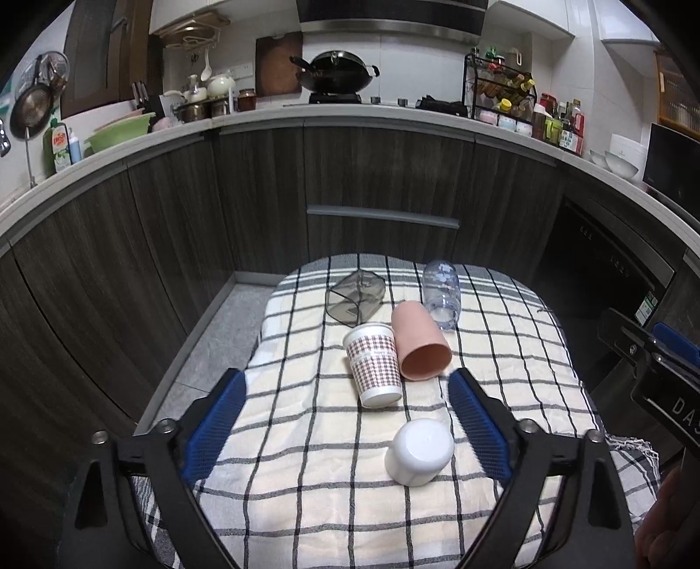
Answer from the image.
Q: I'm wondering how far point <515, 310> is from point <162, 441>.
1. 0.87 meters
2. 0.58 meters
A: 2
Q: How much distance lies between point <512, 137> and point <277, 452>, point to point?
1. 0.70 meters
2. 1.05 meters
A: 2
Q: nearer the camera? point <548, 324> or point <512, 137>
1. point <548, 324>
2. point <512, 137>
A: 1
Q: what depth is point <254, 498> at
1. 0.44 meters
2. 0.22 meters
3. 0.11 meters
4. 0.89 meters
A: 2
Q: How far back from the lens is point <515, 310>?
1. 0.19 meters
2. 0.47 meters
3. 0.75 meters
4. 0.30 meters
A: 2
